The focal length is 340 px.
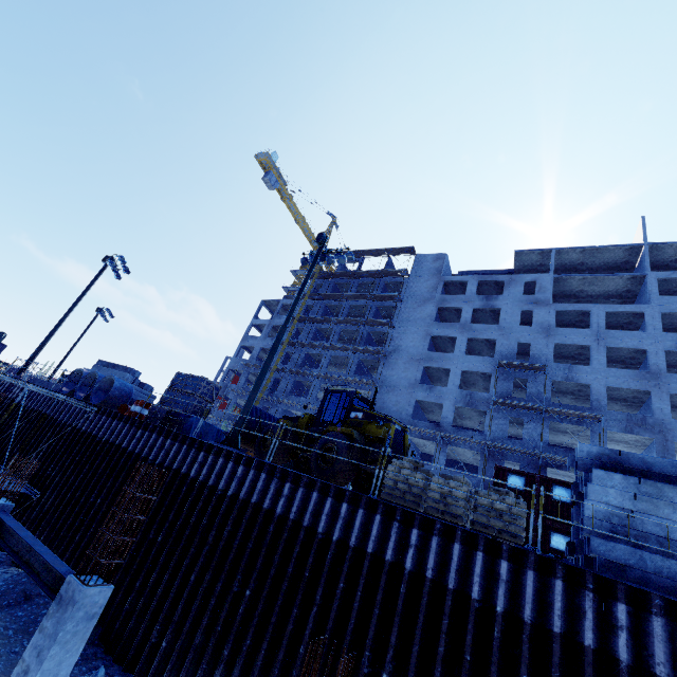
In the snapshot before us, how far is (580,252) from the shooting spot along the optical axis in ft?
124

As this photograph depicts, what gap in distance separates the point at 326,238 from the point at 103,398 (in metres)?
15.1

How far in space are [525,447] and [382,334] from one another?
67.1 feet

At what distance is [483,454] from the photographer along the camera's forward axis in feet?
99.4

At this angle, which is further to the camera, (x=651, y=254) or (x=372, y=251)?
(x=372, y=251)

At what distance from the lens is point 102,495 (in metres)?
13.3

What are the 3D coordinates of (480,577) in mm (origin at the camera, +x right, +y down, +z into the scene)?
(3134, 5255, 7457)

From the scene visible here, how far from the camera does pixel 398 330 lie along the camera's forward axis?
41.2 metres

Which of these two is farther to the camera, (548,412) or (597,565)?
(548,412)

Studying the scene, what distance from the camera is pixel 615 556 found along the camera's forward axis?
723cm

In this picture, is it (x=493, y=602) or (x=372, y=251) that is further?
(x=372, y=251)

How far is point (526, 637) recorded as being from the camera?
263 inches

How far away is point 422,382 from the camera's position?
1531 inches

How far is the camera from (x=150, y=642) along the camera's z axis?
31.3 feet

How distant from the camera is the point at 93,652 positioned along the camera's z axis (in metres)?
9.76

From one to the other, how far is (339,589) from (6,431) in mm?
21399

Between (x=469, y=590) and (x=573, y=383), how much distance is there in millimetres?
29645

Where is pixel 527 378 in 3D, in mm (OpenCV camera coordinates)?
(17989, 3779, 32250)

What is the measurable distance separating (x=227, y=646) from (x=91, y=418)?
12516 millimetres

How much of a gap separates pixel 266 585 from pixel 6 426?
19530 millimetres

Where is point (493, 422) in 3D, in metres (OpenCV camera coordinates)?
(14.36, 7.79, 31.38)

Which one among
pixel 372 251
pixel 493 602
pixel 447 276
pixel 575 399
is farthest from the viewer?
pixel 372 251

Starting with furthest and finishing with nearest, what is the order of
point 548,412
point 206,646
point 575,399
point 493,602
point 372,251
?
point 372,251 → point 575,399 → point 548,412 → point 206,646 → point 493,602
